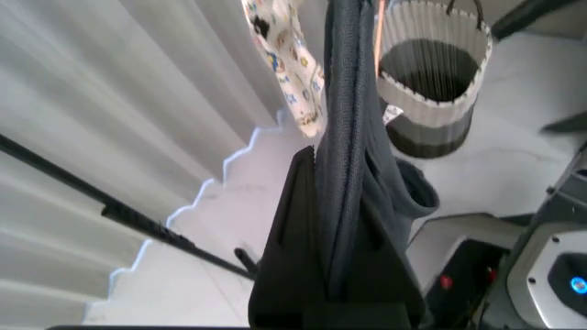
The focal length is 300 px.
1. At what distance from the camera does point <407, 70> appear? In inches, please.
50.2 inches
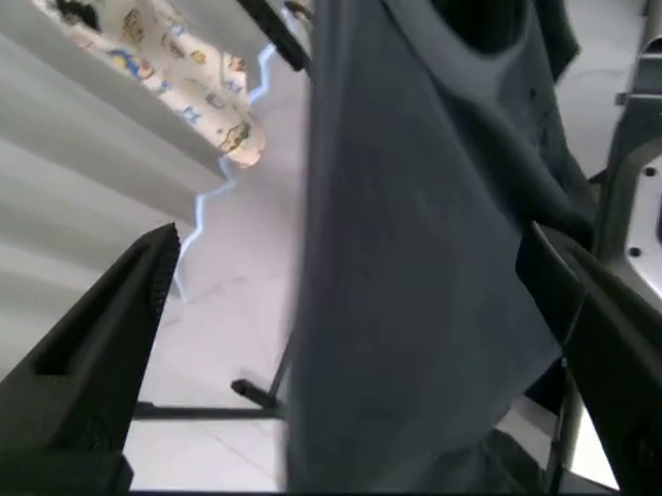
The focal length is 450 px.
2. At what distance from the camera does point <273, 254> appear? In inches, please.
52.8 inches
